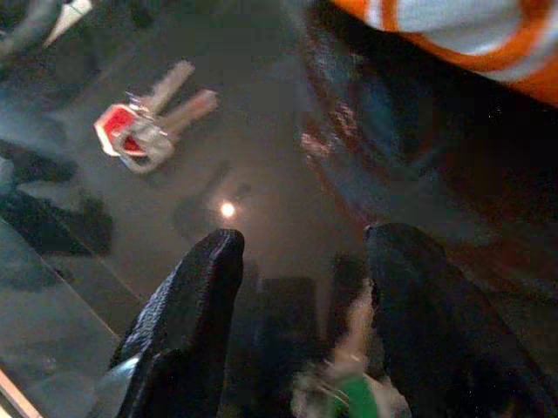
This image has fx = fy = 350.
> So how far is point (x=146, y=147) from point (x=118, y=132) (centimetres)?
1.2
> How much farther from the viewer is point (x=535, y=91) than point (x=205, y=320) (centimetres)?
5.3
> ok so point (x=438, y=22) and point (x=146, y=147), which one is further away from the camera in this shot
point (x=146, y=147)
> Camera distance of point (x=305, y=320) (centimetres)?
13.2
